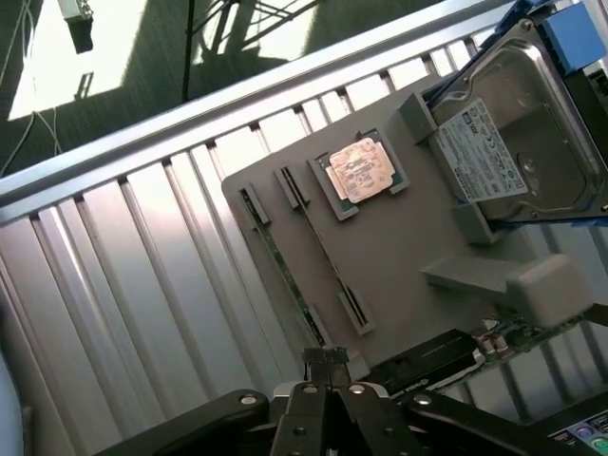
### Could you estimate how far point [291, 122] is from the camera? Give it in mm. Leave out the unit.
318

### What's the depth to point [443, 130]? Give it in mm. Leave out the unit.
273

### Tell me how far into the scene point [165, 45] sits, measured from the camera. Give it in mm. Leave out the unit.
1163

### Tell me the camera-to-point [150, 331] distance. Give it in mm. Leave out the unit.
312

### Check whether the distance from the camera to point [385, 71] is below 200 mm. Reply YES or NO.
NO

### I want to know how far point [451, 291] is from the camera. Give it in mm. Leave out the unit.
313

